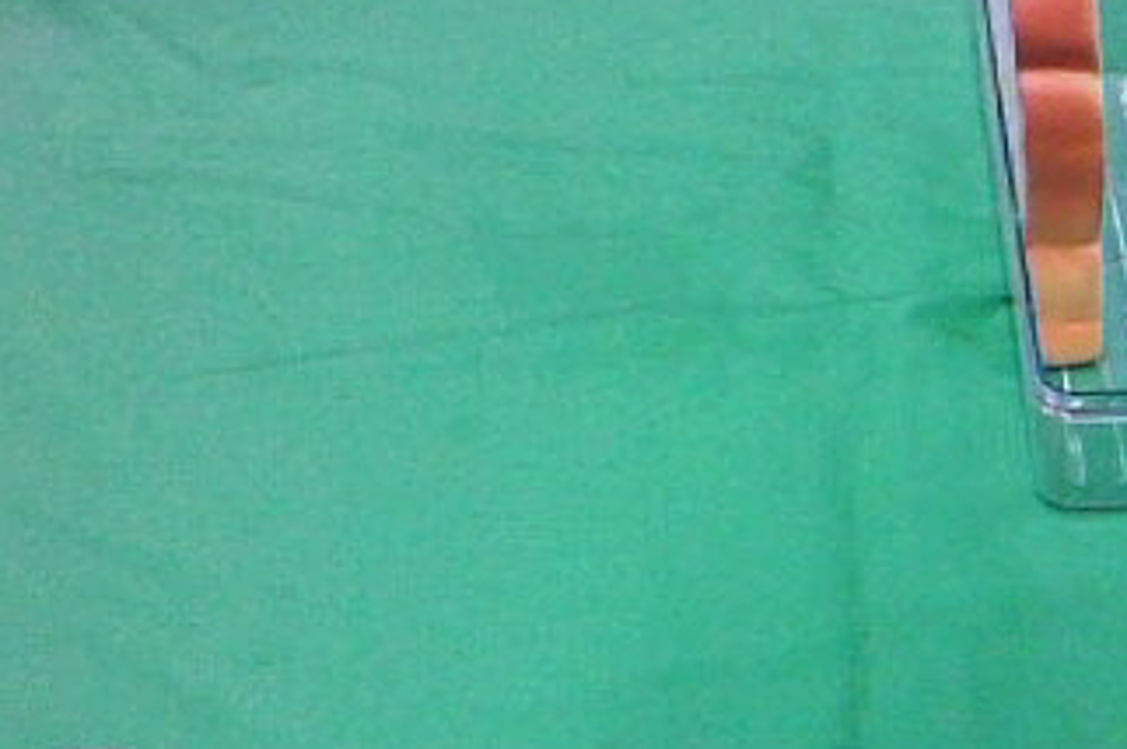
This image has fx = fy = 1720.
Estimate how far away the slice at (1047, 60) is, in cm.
38.9
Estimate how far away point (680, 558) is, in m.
0.439
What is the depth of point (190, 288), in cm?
50.7
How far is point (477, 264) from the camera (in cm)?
51.0
